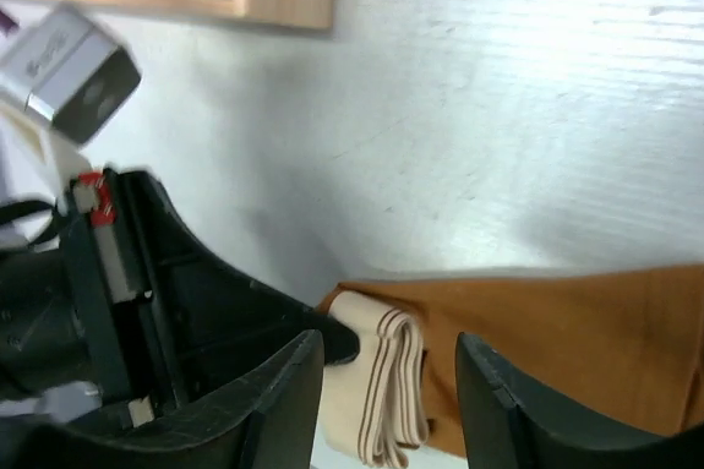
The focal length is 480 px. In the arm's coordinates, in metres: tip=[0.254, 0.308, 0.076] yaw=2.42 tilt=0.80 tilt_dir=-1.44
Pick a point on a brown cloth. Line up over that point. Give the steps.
Brown cloth: at (634, 343)
Spot straight below the gripper: (487, 268)
Gap right in the picture ≈ 0.061 m
Gap up in the picture ≈ -0.013 m
Picture right, in the arm's axes = (cos(yaw), sin(yaw)) = (cos(2.42), sin(2.42)) = (-0.751, 0.661)
Picture up, in the arm's axes = (-sin(yaw), cos(yaw)) = (-0.661, -0.751)
Move = gap right × picture right + gap up × picture up = 0.061 × (-0.751, 0.661) + (-0.013) × (-0.661, -0.751) = (-0.037, 0.050) m
New position = tip + move = (0.254, 0.308) + (-0.037, 0.050) = (0.217, 0.358) m
Distance to move = √((-0.037)² + 0.050²) = 0.062 m
Lined up before moving (within 0.02 m)? 0.062 ≥ 0.02, so no
